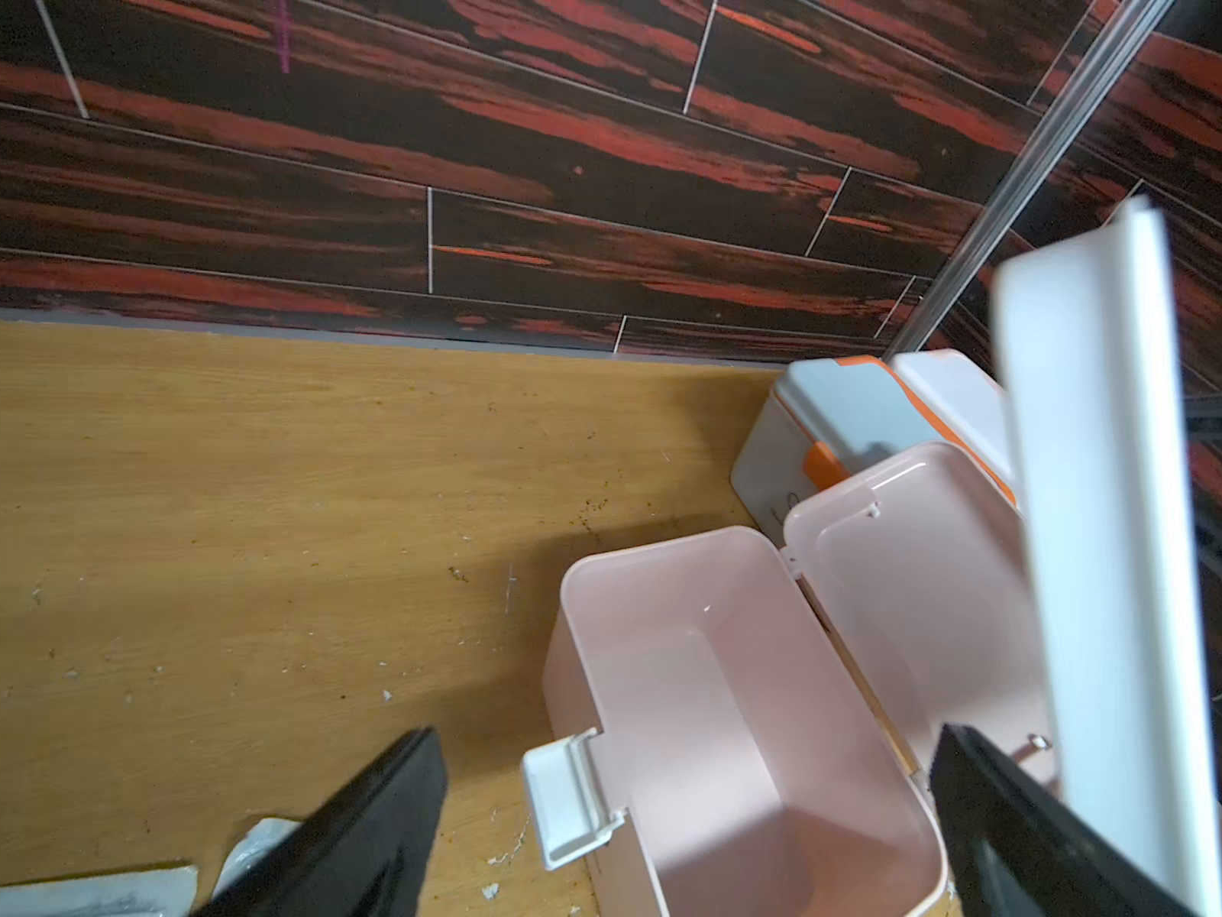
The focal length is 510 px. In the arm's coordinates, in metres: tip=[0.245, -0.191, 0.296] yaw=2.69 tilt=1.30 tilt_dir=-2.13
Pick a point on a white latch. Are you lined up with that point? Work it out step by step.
White latch: pixel (570, 793)
Spot straight below the gripper: below the image
Error right in the image ~ 0.010 m
Error up in the image ~ 0.043 m
Image right, in the arm's axes = (cos(yaw), sin(yaw)) = (cos(2.69), sin(2.69)) = (-0.900, 0.436)
Image up, in the arm's axes = (-sin(yaw), cos(yaw)) = (-0.436, -0.900)
Move = error right * image right + error up * image up = 0.010 * (-0.900, 0.436) + 0.043 * (-0.436, -0.900) = (-0.028, -0.034) m
New position = tip + move = (0.245, -0.191) + (-0.028, -0.034) = (0.217, -0.225) m
Length of the move = sqrt((-0.028)**2 + (-0.034)**2) = 0.044 m
Lined up (within 0.02 m)? 0.044 >= 0.02, so no
